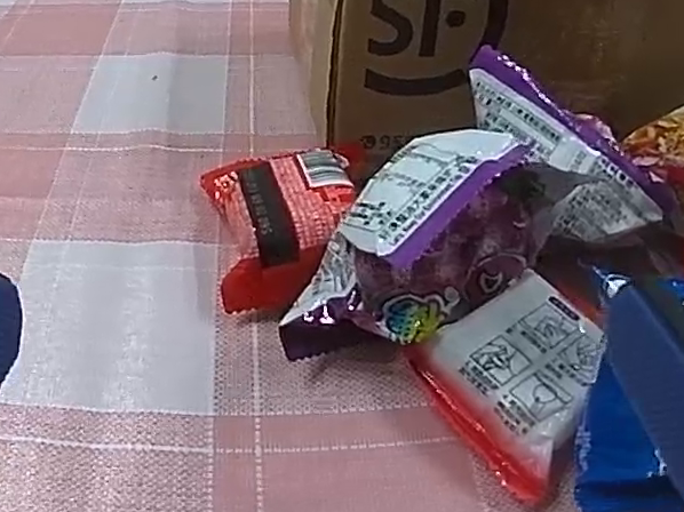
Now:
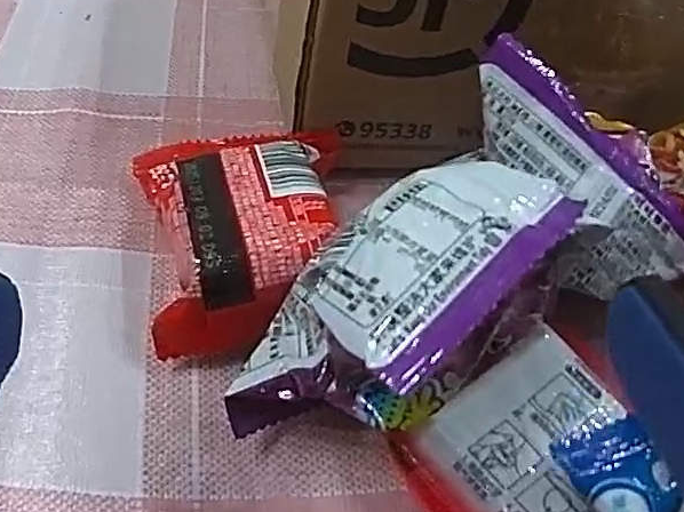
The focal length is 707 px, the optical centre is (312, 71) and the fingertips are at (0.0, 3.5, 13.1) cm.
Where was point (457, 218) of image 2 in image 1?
[439, 160]
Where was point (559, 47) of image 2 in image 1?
[542, 67]
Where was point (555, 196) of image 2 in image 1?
[527, 151]
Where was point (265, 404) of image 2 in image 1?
[311, 333]
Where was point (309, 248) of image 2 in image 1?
[340, 217]
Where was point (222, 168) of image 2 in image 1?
[271, 171]
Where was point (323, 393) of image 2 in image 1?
[353, 315]
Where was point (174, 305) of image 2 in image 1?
[237, 266]
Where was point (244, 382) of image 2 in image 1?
[292, 314]
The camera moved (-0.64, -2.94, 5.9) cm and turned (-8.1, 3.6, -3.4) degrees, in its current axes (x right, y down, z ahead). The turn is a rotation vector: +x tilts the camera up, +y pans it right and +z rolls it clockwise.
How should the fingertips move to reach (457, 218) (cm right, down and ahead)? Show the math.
Match in image 1: (439, 160)
Lens distortion: small
With the camera's turn undone = (439, 160) rotated by (8.1, -3.6, 3.4) degrees = (390, 65)
Disparity in y = 65 − 218 = -153 px
Pixels from centre = 65 − 71 = -6 px
Depth = (focal length × move down − pixels from centre × move ahead) / disparity = (707 × (-2.94) − (-6) × 5.9) / (-153) = (-2078.58 − (-35.4)) / (-153) = -2043.18 / (-153) = 13.4 cm
Right of the camera ≈ 2.8 cm
Down from the camera ≈ 2.9 cm
Offset = (right, down, depth) − fingertips = (2.8, 2.9, 13.4) − (0.0, 3.5, 13.1) = (2.8, -0.6, 0.3) cm
Is that point where the fingertips would close? maybe
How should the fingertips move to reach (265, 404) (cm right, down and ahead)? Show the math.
Match in image 1: (311, 333)
Lens distortion: large, but it has little effect on this depth
With the camera's turn undone = (311, 333) rotated by (8.1, -3.6, 3.4) degrees = (255, 223)
Disparity in y = 223 − 404 = -181 px
Pixels from centre = 223 − 71 = 152 px
Depth = (focal length × move down − pixels from centre × move ahead) / disparity = (707 × (-2.94) − 152 × 5.9) / (-181) = (-2078.58 − 896.8) / (-181) = -2975.38 / (-181) = 16.4 cm
Right of the camera ≈ -1.2 cm
Down from the camera ≈ 8.4 cm
Offset = (right, down, depth) − fingertips = (-1.2, 8.4, 16.4) − (0.0, 3.5, 13.1) = (-1.2, 4.9, 3.3) cm
Is that point where the fingertips would close? no
